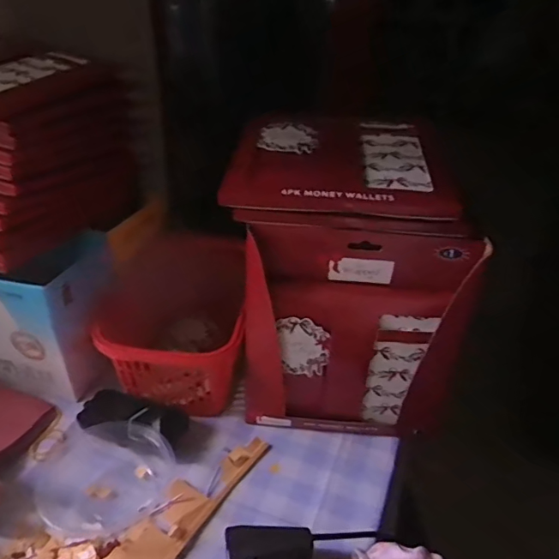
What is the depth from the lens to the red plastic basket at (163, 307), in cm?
59.1
